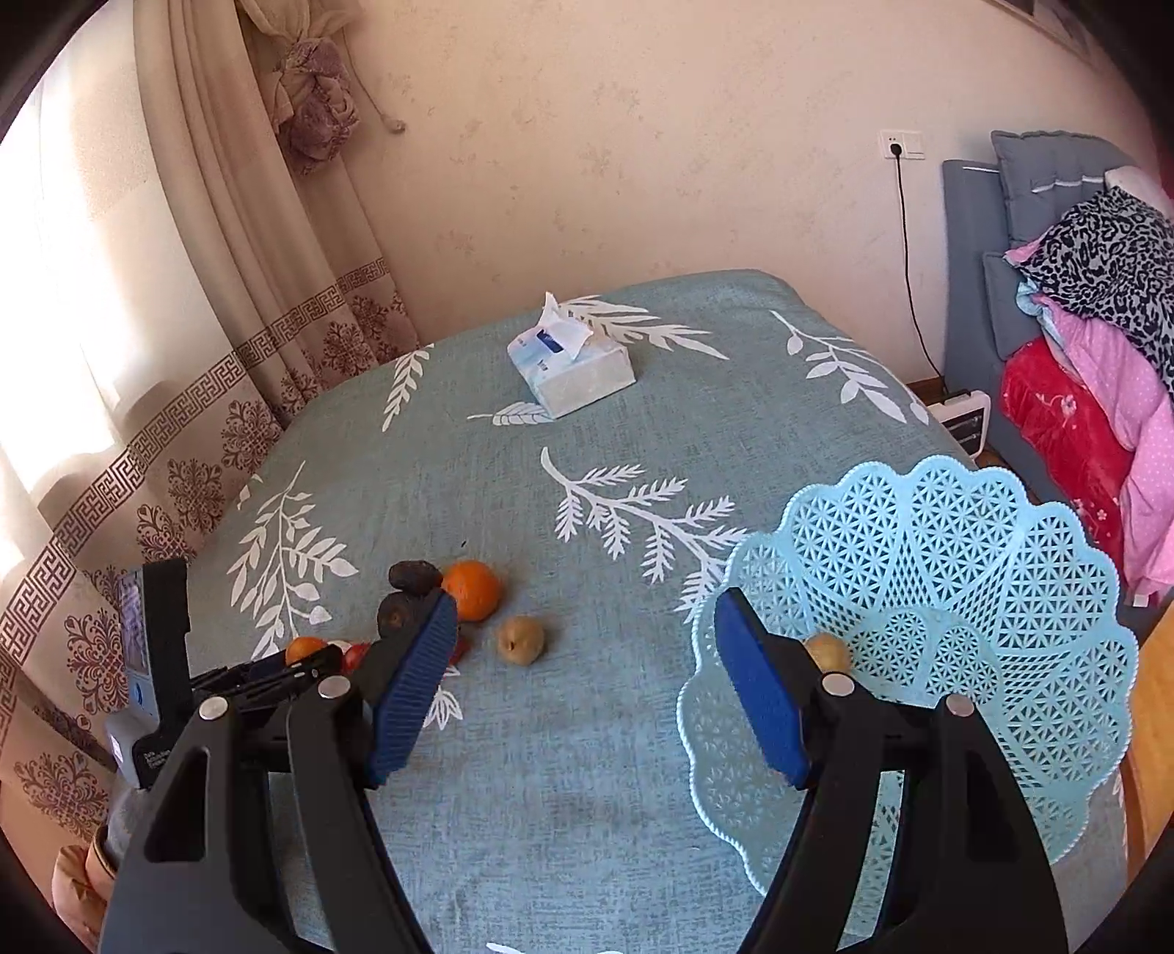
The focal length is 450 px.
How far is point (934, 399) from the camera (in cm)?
124.5
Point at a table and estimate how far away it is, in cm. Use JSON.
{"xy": [587, 792], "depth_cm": 18.0}
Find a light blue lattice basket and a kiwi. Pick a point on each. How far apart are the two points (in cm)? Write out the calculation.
Light blue lattice basket: pixel (954, 558), depth ~ 17.8 cm
Kiwi: pixel (521, 640), depth ~ 23.7 cm
Offset in the image plane ~ 23.6 cm
Depth offset = 23.7 - 17.8 = 5.9 cm
Straight-line distance = sqrt(offset in the image plane**2 + depth offset**2) = sqrt(23.6**2 + 5.9**2) = 24.3 cm
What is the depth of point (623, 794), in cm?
17.5
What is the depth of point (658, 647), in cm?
23.0
